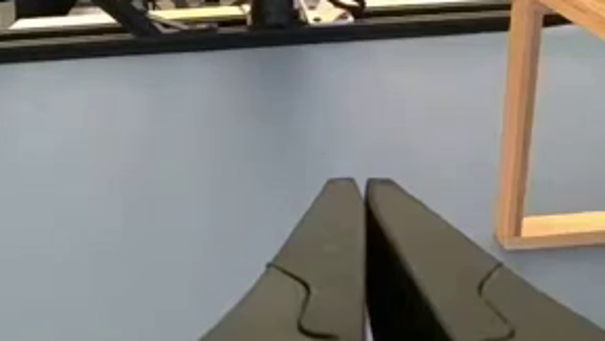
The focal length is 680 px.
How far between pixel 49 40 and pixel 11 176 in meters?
0.30

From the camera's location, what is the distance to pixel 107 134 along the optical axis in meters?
0.55

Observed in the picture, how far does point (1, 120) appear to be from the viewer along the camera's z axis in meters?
0.58

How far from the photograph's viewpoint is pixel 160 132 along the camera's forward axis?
1.814 ft

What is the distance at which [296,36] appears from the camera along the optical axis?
0.74 metres

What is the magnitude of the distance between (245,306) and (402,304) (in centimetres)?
2.0

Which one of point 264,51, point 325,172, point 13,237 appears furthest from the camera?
point 264,51

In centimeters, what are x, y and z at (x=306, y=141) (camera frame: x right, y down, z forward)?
(0.3, -2.4, 53.3)

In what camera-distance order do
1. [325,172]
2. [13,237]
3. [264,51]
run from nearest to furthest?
[13,237] < [325,172] < [264,51]

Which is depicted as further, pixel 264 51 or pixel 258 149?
pixel 264 51

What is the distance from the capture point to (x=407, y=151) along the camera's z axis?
0.51m

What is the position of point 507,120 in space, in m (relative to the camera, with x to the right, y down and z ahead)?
(0.111, -0.028, 0.374)

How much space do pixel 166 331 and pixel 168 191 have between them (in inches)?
5.52

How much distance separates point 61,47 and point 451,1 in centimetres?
45.6

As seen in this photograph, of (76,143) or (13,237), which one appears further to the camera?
(76,143)

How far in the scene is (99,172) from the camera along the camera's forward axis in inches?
19.58

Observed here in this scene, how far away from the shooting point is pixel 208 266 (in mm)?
394

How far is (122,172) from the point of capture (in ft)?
1.63

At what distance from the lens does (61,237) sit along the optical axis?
424mm

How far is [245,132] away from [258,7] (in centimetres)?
24.6

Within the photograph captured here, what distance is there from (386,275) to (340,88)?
21.54 inches

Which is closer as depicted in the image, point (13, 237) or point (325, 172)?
point (13, 237)

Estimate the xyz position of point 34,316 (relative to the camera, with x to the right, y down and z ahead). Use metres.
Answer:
(-0.139, 0.075, 0.360)
